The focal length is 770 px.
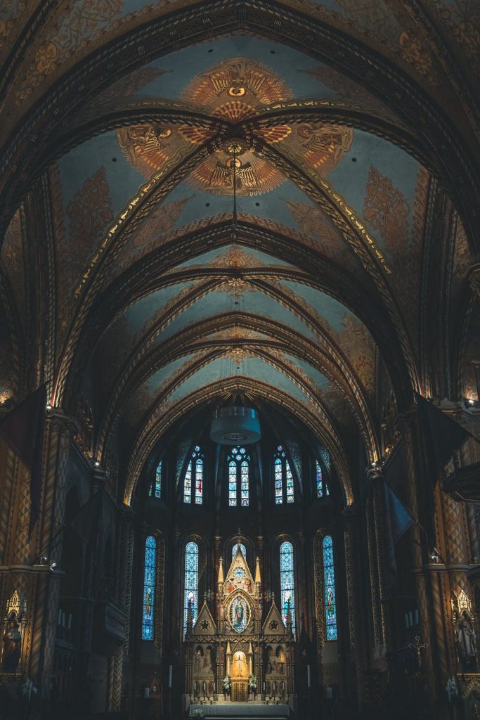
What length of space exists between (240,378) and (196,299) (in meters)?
7.77

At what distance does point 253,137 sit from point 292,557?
21568mm

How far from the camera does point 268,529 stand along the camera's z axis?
34.8m

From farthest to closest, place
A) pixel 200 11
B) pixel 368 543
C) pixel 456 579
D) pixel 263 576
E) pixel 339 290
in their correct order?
pixel 263 576
pixel 368 543
pixel 339 290
pixel 456 579
pixel 200 11

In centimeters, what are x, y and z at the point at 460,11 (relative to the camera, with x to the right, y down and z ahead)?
(356, -562, 1242)

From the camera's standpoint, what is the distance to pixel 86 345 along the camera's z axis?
19.9 metres

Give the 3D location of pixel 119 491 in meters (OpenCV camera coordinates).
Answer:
(-4.62, 5.01, 29.42)

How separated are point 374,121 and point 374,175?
269cm

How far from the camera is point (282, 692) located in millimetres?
29984

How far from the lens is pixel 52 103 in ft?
44.1

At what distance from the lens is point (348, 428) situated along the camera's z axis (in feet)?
97.3

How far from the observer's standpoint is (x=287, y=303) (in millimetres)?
24141

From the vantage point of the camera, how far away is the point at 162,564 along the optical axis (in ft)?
109

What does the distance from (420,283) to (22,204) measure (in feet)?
31.6

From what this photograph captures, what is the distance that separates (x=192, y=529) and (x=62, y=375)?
17.1 meters

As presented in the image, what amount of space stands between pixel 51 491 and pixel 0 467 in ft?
4.27

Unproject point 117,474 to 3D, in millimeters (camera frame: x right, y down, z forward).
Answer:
(-4681, 4347, 29297)

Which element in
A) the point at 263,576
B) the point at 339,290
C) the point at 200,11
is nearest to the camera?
the point at 200,11

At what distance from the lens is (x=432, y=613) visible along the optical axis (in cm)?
1708

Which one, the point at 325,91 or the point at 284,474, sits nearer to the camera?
the point at 325,91

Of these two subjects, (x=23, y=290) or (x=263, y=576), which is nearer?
(x=23, y=290)

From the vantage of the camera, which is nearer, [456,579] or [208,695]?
[456,579]

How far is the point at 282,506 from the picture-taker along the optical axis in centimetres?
3494
